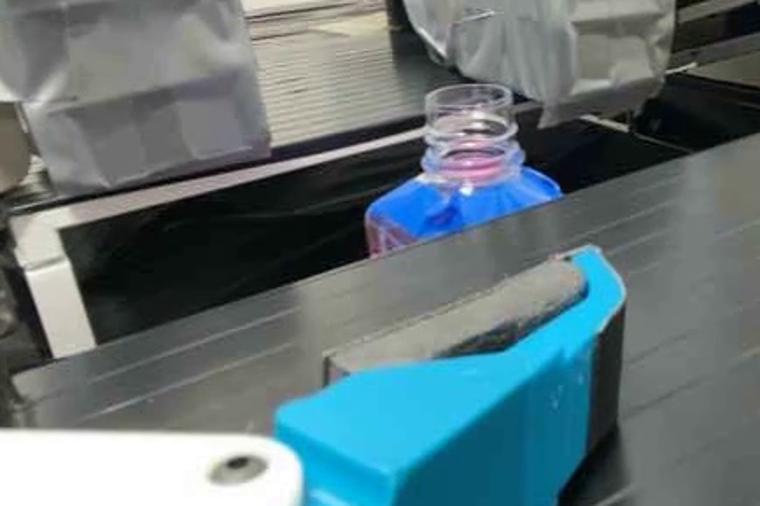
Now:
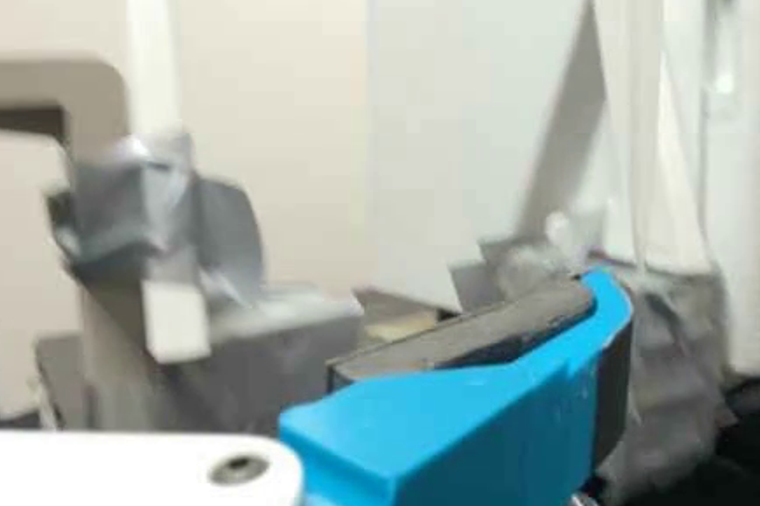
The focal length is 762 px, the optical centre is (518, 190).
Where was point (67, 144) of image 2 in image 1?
out of view
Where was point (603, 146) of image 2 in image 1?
out of view
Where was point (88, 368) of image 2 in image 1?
out of view
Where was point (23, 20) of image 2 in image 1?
out of view
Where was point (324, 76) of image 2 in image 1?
out of view
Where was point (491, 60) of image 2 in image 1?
out of view
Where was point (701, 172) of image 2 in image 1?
out of view
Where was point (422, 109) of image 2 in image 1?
out of view
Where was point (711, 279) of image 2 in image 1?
out of view
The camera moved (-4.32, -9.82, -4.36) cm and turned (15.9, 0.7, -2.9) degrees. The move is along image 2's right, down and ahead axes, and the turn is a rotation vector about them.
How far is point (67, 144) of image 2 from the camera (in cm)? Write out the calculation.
Same point in image 1: out of view, so can't triangulate
Estimated depth: about 31.1 cm
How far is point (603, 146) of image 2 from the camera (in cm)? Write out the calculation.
Same point in image 1: out of view, so can't triangulate
Estimated depth: about 52.1 cm
